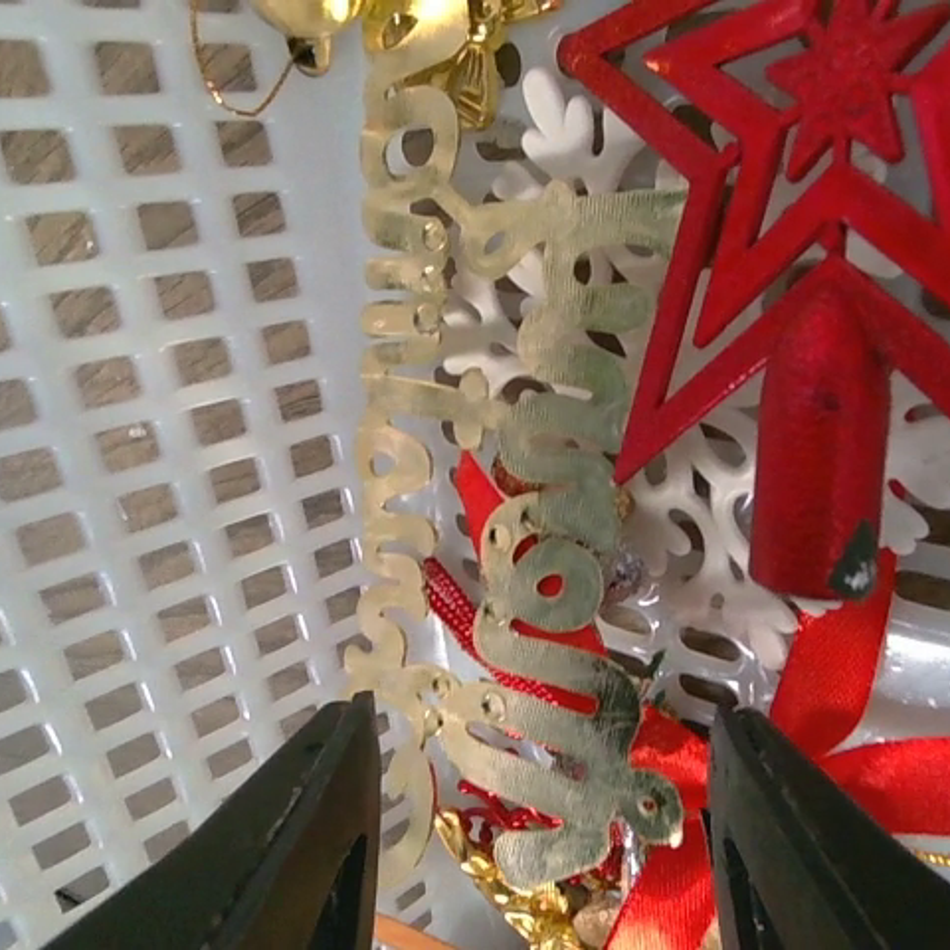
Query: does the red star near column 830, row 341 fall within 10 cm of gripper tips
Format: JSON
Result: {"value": true}
